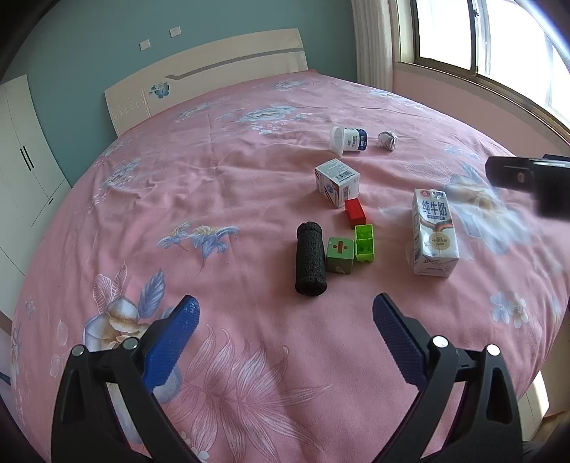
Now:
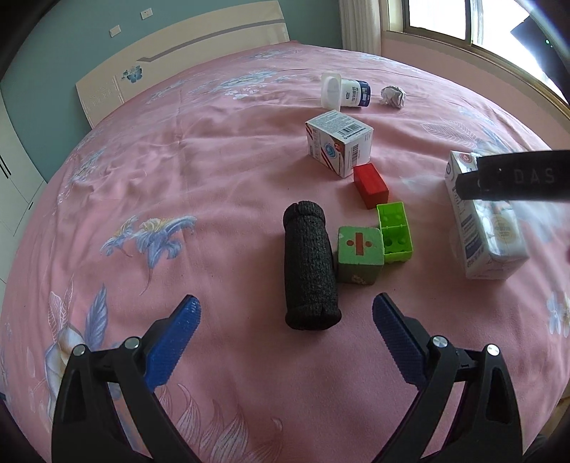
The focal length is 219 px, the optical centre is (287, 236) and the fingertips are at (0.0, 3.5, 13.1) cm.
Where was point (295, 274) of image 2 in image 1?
[302, 261]
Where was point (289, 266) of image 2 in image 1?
[299, 257]
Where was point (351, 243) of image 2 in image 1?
[335, 246]
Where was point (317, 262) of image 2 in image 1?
[314, 255]
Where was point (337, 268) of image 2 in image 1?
[326, 261]
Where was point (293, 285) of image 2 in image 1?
[300, 267]
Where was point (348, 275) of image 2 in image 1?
[333, 265]
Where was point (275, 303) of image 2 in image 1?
[289, 279]
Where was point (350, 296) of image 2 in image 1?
[334, 278]
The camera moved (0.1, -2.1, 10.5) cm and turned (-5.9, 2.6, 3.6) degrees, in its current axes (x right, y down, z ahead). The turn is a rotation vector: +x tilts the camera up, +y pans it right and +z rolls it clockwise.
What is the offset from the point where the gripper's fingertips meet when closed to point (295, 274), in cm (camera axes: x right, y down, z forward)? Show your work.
In image 1: (302, 261)
Lens distortion: small
With the camera's turn undone = (302, 261) rotated by (5.9, -2.6, -3.6) degrees = (293, 238)
Shift in y = 238 - 274 = -36 px
Pixels from centre = 238 - 236 = 2 px
Depth = (focal length × move down - pixels from centre × move ahead) / shift = (219 × (-2.1) - 2 × 10.5) / (-36) = (-459.9 - 21) / (-36) = -480.9 / (-36) = 13.4 cm
Right of the camera = (x - centre x) × depth / focal length = (295 - 287) × 13.4 / 219 = 0.5 cm
Down from the camera = (y - centre y) × depth / focal length = (274 - 236) × 13.4 / 219 = 2.3 cm
Offset = (right, down, depth) - fingertips = (0.5, 2.3, 13.4) - (0.0, 3.5, 13.1) = (0.5, -1.2, 0.3) cm
Would closing now pinch that exact spot? maybe
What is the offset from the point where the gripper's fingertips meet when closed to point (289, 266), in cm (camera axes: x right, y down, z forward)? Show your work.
In image 1: (299, 257)
Lens distortion: small
With the camera's turn undone = (299, 257) rotated by (5.9, -2.6, -3.6) degrees = (290, 234)
Shift in y = 234 - 266 = -32 px
Pixels from centre = 234 - 236 = -2 px
Depth = (focal length × move down - pixels from centre × move ahead) / shift = (219 × (-2.1) - (-2) × 10.5) / (-32) = (-459.9 - (-21)) / (-32) = -438.9 / (-32) = 13.7 cm
Right of the camera = (x - centre x) × depth / focal length = (289 - 287) × 13.7 / 219 = 0.1 cm
Down from the camera = (y - centre y) × depth / focal length = (266 - 236) × 13.7 / 219 = 1.9 cm
Offset = (right, down, depth) - fingertips = (0.1, 1.9, 13.7) - (0.0, 3.5, 13.1) = (0.1, -1.6, 0.6) cm
Would closing now pinch that exact spot? maybe
